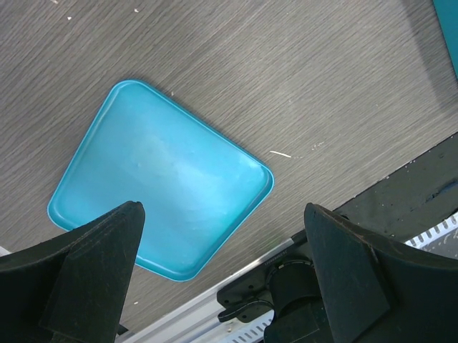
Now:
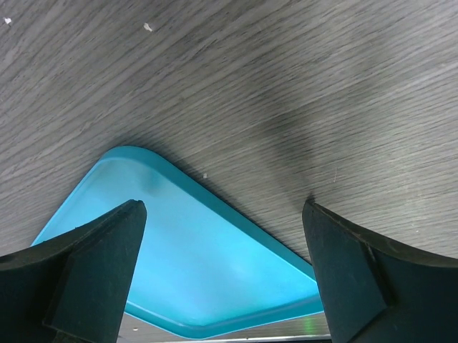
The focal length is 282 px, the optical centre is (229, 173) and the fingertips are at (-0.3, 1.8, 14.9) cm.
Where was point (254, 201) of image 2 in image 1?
[202, 106]
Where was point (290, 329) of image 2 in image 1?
[258, 244]
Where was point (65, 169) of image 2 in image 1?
[88, 110]
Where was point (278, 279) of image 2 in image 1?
[237, 173]
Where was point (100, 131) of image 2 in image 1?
[111, 75]
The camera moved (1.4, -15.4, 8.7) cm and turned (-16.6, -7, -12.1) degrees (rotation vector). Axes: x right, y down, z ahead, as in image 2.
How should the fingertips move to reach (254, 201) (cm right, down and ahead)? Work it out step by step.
In image 1: (202, 106)
Lens distortion: small
Corrected for the turn = (202, 106) rotated by (16.6, 7, 12.1) degrees = (261, 10)
Shift in y = 10 - 201 = -191 px
Pixels from centre = 10 - 173 = -163 px
Depth = (focal length × move down - pixels from centre × move ahead) / shift = (282 × (-15.4) - (-163) × 8.7) / (-191) = (-4342.8 - (-1418.1)) / (-191) = -2924.7 / (-191) = 15.3 cm
Right of the camera = (x - centre x) × depth / focal length = (254 - 229) × 15.3 / 282 = 1.4 cm
Down from the camera = (y - centre y) × depth / focal length = (201 - 173) × 15.3 / 282 = 1.5 cm
From the fingertips = (right, down, depth) - fingertips = (1.4, 1.5, 15.3) - (-0.3, 1.8, 14.9) = (1.7, -0.3, 0.4) cm
Is that point where the fingertips would close? yes
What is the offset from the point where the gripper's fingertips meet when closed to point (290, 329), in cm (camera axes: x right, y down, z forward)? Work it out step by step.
In image 1: (258, 244)
Lens distortion: small
Corrected for the turn = (258, 244) rotated by (16.6, 7, 12.1) degrees = (285, 170)
Shift in y = 170 - 329 = -159 px
Pixels from centre = 170 - 173 = -3 px
Depth = (focal length × move down - pixels from centre × move ahead) / shift = (282 × (-15.4) - (-3) × 8.7) / (-159) = (-4342.8 - (-26.1)) / (-159) = -4316.7 / (-159) = 27.1 cm
Right of the camera ≈ 6.0 cm
Down from the camera ≈ 15.2 cm
From the fingertips = (right, down, depth) - fingertips = (6.0, 15.2, 27.1) - (-0.3, 1.8, 14.9) = (6.3, 13.4, 12.2) cm
Is that point where the fingertips would close? no
